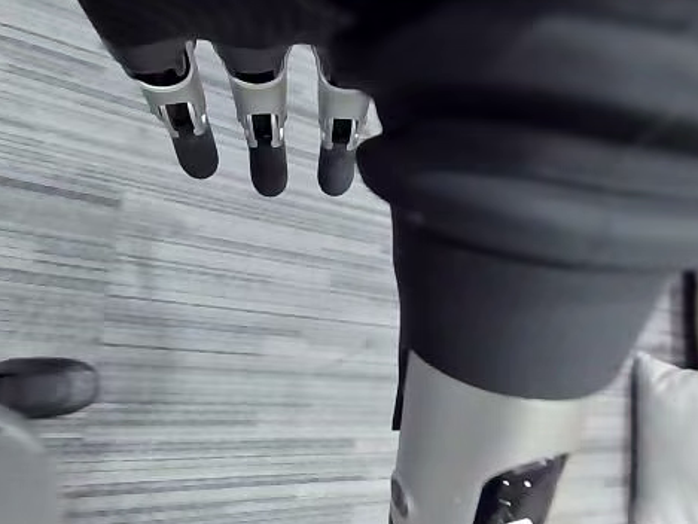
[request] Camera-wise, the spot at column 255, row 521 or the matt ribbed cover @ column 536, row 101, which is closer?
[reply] The matt ribbed cover @ column 536, row 101
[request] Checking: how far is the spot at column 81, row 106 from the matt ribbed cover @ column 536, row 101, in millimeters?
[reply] Roughly 655 mm
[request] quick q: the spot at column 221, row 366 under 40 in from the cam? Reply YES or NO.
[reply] YES
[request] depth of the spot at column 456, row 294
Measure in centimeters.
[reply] Roughly 6 cm
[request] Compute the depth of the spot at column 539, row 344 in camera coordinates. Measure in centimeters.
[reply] Roughly 6 cm
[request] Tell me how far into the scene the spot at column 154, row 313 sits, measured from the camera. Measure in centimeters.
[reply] Roughly 59 cm
